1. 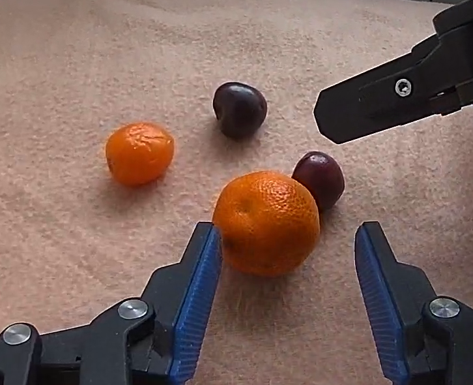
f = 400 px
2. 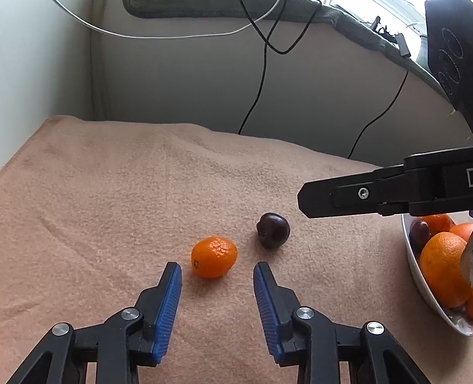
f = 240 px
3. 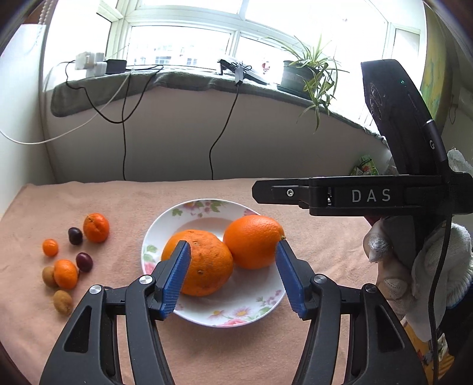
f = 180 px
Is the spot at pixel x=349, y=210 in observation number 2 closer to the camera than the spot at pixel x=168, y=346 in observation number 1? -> No.
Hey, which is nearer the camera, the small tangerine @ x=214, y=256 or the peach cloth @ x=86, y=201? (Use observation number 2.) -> small tangerine
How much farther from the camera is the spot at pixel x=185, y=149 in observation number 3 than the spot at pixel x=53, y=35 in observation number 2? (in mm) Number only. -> 273
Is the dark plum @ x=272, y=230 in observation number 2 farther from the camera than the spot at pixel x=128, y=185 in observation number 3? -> No.
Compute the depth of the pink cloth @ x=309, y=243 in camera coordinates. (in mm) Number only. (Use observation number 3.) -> 283
